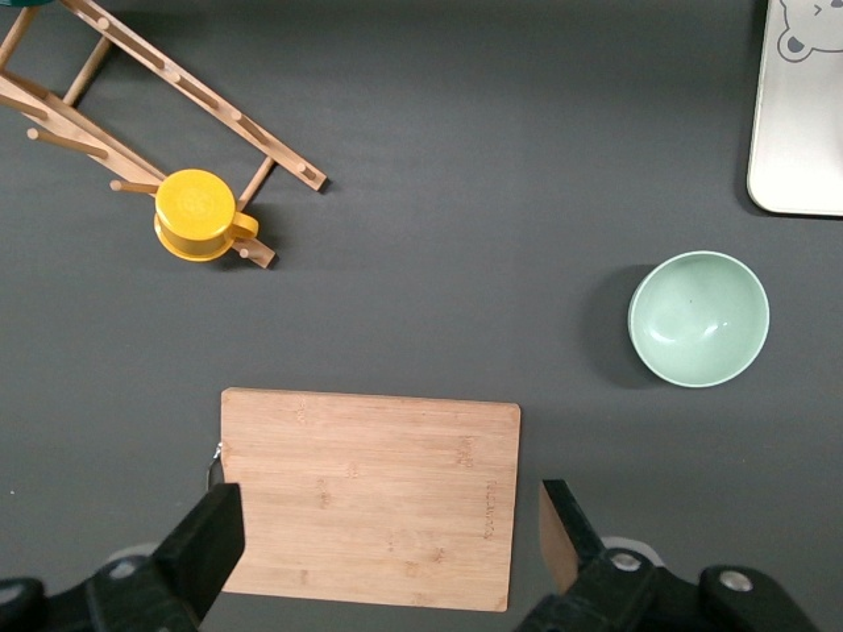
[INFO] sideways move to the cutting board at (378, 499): left by 4.2 centimeters
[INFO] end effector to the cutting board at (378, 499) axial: 38.9 centimeters
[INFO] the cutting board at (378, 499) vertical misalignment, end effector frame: down by 17.0 centimeters
